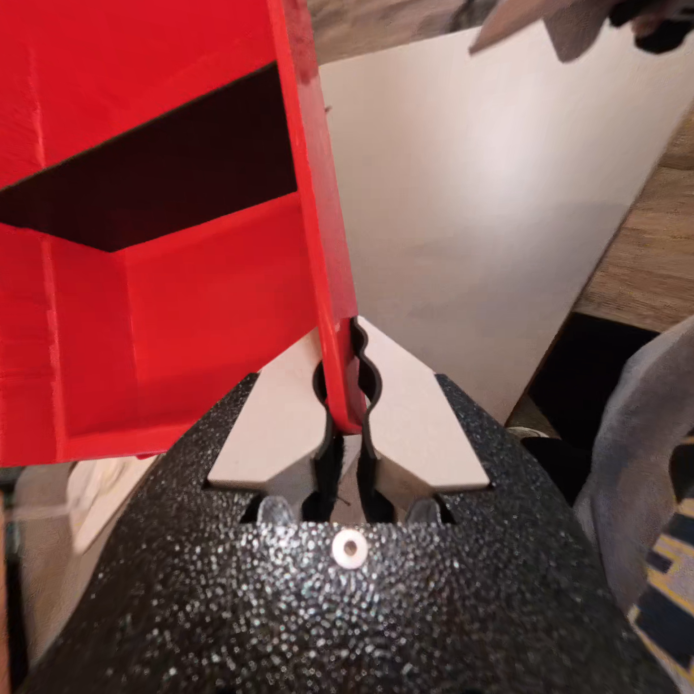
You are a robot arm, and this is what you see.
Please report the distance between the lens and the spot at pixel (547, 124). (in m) It's 0.364 meters away.
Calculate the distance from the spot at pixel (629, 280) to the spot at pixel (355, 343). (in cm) Somewhere around 115.5 centimeters.
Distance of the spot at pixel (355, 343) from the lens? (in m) Close to 0.124 meters.
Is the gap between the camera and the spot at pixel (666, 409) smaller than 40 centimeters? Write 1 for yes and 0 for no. 1
